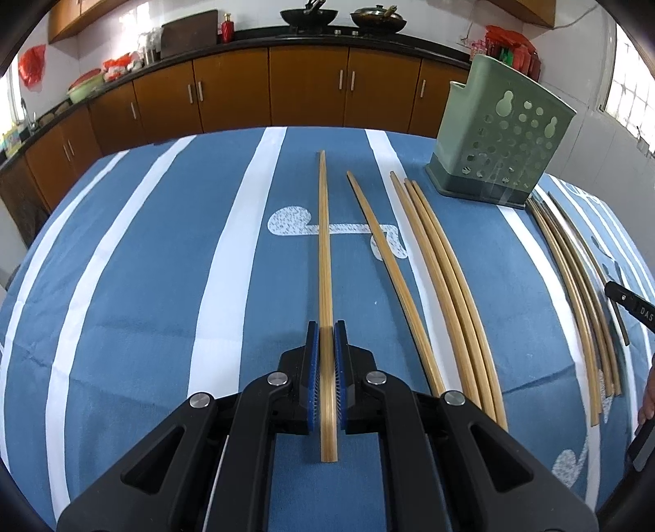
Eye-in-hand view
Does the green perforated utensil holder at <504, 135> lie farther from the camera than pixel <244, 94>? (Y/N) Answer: N
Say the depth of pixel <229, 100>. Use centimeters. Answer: 101.4 centimeters
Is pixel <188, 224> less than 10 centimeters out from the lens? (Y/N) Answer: N
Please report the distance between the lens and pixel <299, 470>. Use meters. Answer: 0.087 meters
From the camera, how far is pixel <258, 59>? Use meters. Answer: 0.872 meters
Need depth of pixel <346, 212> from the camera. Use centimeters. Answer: 19.7 centimeters
